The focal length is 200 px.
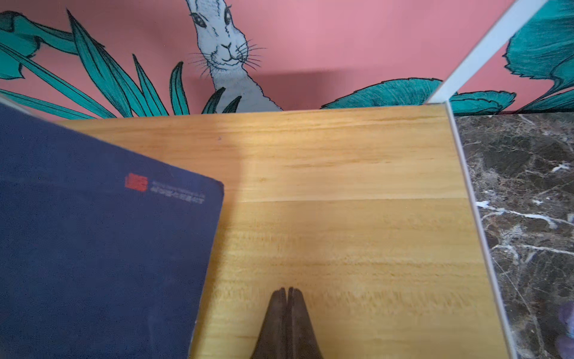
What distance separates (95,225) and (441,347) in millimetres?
152

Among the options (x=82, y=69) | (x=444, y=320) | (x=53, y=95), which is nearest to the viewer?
(x=444, y=320)

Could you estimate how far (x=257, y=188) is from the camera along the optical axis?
119 mm

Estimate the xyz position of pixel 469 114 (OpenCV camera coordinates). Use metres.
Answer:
(0.337, -0.118, 0.364)

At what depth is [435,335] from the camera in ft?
0.30

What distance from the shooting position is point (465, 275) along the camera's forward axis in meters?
0.10

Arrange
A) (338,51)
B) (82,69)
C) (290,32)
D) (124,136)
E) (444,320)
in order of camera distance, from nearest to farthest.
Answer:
(444,320) → (124,136) → (290,32) → (338,51) → (82,69)

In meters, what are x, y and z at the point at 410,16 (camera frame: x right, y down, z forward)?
(0.145, -0.181, 0.231)

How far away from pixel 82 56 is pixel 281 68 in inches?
10.85

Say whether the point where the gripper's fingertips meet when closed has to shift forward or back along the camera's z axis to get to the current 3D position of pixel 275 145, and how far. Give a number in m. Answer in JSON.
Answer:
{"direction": "forward", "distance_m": 0.031}

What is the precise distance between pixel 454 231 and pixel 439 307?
3.6 centimetres

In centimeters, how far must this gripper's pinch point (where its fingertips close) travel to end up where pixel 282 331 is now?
2.7

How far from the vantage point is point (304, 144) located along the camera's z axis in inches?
4.89

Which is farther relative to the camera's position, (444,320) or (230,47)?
(230,47)

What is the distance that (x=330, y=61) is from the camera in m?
0.28

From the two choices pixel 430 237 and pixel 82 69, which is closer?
pixel 430 237

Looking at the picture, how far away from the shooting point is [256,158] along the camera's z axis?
0.12 m

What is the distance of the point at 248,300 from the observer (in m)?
0.10

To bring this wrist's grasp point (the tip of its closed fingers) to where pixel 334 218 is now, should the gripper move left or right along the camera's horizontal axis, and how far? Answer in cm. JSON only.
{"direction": "right", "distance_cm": 2.7}

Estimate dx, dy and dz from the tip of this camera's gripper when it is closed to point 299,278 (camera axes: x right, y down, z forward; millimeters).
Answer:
(7, -6, 7)

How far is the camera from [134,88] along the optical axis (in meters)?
0.33

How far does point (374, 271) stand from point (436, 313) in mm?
31

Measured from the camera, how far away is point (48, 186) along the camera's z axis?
6.9cm

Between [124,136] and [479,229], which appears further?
[124,136]

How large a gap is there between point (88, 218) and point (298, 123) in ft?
0.36

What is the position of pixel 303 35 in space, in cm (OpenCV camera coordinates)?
(2.5, -17.5, 25.3)

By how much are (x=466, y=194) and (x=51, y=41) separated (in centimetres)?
46.2
